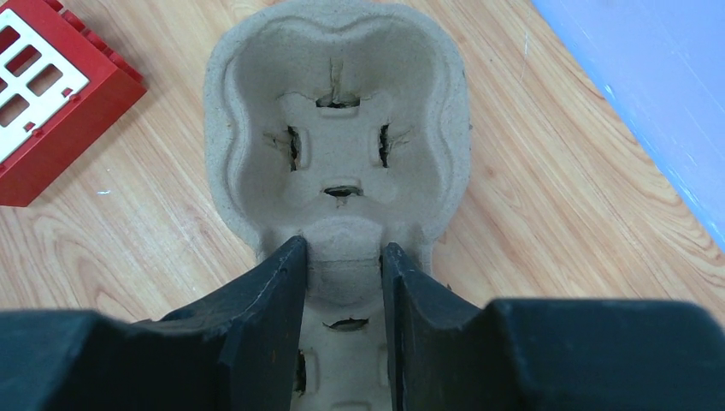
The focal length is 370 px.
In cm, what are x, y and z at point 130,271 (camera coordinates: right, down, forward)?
(-13.2, 3.9, 21.1)

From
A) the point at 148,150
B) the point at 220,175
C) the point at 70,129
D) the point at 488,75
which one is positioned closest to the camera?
the point at 220,175

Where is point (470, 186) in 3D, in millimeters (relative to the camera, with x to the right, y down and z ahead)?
(71, -11, 234)

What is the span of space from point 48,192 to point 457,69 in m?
0.23

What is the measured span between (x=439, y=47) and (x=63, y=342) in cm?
14.7

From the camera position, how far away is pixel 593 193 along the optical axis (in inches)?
9.49

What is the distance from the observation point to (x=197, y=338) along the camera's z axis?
5.2cm

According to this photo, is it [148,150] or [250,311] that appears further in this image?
[148,150]

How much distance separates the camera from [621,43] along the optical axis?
0.717 ft

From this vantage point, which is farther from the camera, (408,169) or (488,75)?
(488,75)

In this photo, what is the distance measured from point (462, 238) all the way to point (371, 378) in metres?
0.10

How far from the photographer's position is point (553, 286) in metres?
0.23

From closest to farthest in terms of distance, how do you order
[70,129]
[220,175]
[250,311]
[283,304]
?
1. [250,311]
2. [283,304]
3. [220,175]
4. [70,129]

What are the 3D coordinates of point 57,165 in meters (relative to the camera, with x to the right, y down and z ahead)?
(-0.171, -0.021, 0.206)

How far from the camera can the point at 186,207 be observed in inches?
8.54

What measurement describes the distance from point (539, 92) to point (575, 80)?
0.094 ft

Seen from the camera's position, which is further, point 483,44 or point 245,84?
point 483,44

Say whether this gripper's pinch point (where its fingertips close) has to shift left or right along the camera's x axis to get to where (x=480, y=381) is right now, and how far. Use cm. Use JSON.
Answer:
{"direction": "right", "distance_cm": 1.9}

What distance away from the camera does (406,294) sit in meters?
0.09

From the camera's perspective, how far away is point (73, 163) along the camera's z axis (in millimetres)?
213

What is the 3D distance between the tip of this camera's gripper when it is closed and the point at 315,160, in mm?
49

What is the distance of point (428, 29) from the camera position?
5.69 inches

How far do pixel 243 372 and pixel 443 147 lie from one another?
111 millimetres

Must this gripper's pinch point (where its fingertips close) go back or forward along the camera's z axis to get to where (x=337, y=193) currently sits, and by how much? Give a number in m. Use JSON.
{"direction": "forward", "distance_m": 0.026}

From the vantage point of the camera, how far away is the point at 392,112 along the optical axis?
0.18m

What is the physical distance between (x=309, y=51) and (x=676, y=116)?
0.729 ft

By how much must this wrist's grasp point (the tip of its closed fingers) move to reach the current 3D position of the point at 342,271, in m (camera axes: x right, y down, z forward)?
(-0.001, 0.009, 0.000)
